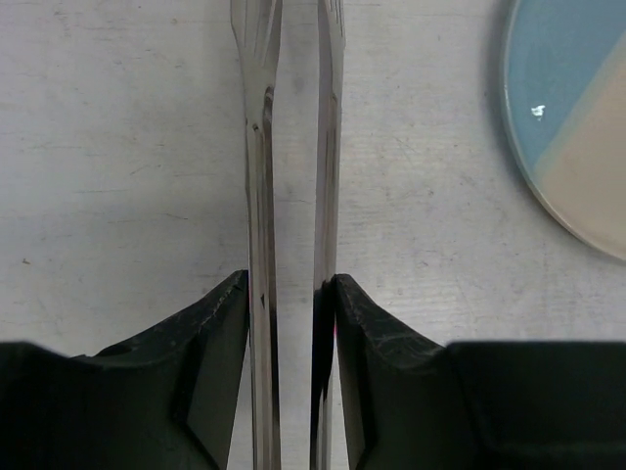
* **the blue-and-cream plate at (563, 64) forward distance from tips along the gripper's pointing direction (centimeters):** 11.2
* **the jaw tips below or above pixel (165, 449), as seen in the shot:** above
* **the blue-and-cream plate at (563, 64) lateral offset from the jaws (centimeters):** 13.7 to the right
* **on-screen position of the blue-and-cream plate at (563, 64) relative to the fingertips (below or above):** above
